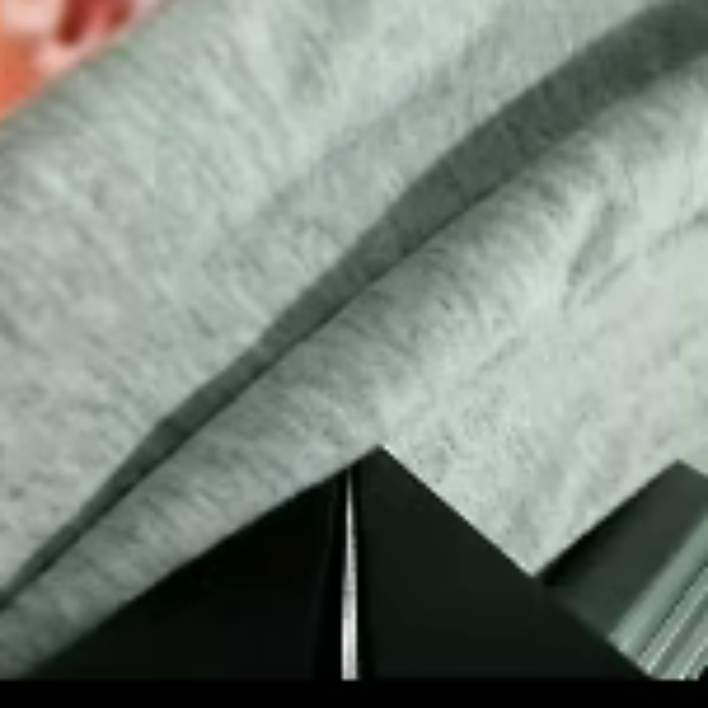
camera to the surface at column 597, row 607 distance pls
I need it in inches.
16.6 in
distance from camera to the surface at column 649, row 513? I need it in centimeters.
44.0 cm
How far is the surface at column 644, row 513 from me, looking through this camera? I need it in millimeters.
439 mm
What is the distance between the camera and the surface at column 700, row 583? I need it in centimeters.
52.5 cm
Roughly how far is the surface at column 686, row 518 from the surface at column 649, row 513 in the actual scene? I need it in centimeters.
1.8 cm
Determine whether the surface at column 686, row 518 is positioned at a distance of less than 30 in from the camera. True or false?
true
